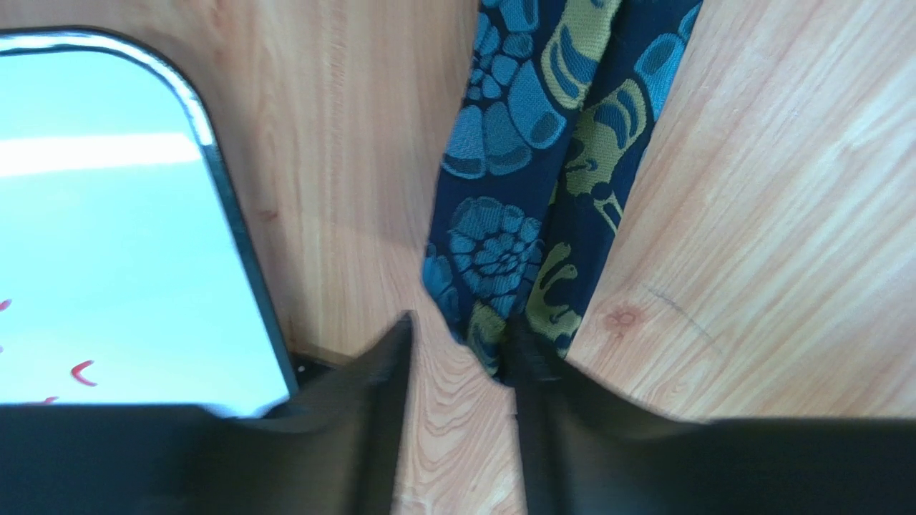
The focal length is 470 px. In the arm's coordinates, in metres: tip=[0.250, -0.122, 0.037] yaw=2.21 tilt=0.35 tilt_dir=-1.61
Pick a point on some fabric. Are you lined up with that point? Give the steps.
Fabric: at (577, 58)
Spot straight below the gripper: (485, 264)
Error right in the picture ≈ 0.023 m
Error up in the picture ≈ 0.080 m
Picture right, in the arm's axes = (cos(yaw), sin(yaw)) = (cos(2.21), sin(2.21)) = (-0.597, 0.803)
Picture up, in the arm's axes = (-sin(yaw), cos(yaw)) = (-0.803, -0.597)
Move = error right × picture right + error up × picture up = 0.023 × (-0.597, 0.803) + 0.080 × (-0.803, -0.597) = (-0.078, -0.029) m
Target = tip + move = (0.250, -0.122) + (-0.078, -0.029) = (0.172, -0.151) m
Length of the move = √((-0.078)² + (-0.029)²) = 0.083 m
Lined up (within 0.02 m)? 0.083 ≥ 0.02, so no
